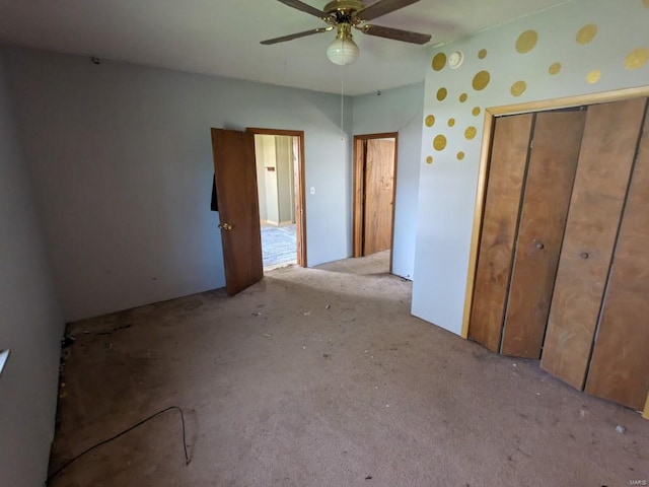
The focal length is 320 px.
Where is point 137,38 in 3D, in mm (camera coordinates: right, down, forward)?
(-1418, -1556, 2416)

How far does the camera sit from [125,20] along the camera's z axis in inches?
83.7

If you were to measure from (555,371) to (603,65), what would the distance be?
2.04 metres

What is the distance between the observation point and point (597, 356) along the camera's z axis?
2.10 metres

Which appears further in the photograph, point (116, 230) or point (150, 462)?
point (116, 230)

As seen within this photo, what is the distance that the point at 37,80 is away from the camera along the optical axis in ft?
8.70

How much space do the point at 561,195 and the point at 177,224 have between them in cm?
355

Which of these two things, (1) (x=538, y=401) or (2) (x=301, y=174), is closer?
(1) (x=538, y=401)

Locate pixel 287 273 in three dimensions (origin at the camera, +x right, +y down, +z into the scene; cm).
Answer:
(-53, 43, 457)

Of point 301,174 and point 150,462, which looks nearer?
point 150,462

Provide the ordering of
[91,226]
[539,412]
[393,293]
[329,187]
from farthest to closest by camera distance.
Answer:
[329,187] → [393,293] → [91,226] → [539,412]

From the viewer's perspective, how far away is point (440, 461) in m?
1.71

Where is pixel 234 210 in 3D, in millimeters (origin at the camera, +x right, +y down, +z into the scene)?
(-1038, -381, 3689)

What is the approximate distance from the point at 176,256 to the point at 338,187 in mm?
2487

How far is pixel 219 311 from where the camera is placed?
3391mm

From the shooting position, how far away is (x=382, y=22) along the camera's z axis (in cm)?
221

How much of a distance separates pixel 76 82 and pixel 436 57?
311 centimetres

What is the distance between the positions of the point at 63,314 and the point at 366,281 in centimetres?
330

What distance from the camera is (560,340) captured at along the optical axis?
2.29 meters

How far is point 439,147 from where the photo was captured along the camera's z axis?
9.11 feet

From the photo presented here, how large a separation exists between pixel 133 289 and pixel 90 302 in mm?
384

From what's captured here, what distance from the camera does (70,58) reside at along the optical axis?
9.02 feet

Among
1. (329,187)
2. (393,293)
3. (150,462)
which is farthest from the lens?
(329,187)
